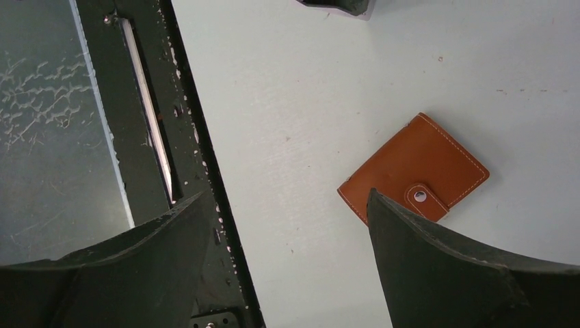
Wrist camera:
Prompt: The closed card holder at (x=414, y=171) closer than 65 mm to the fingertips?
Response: No

